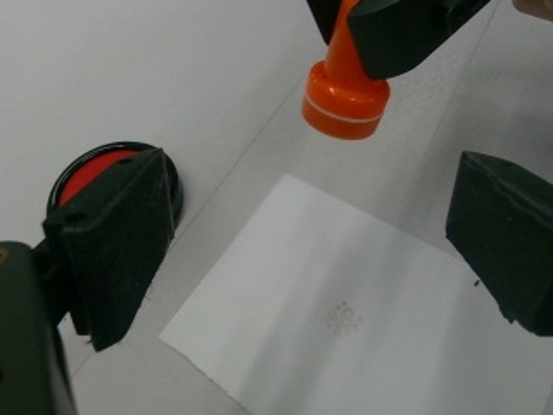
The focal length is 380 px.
Q: How far apart, point to point, are the stamp at column 346, row 95 and the white paper sheet at column 377, row 346? (Unit: meters) Roughly is fine.
A: Roughly 0.11 m.
Q: How far apart, point to point, are pixel column 481, row 234 and pixel column 287, row 106? (Unit: meters) Roughly is fine.
A: Roughly 0.18 m.
Q: How far apart, point to point, are pixel column 489, row 61 and pixel column 432, row 327? (Unit: meters) Roughly is fine.
A: Roughly 0.19 m.
